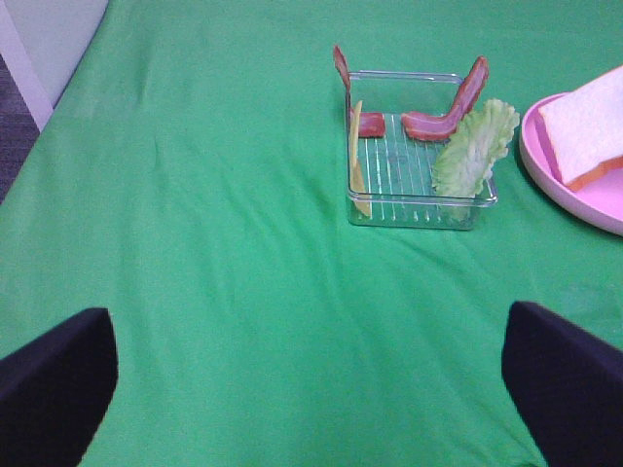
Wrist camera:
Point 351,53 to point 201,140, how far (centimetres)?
Approximately 25.3 centimetres.
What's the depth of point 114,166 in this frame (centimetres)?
Approximately 49.8 centimetres.
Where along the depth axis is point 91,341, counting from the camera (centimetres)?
Approximately 10.7 centimetres.
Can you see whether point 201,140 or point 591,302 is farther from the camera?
Point 201,140.
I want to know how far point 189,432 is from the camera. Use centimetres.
Approximately 33.8 centimetres.
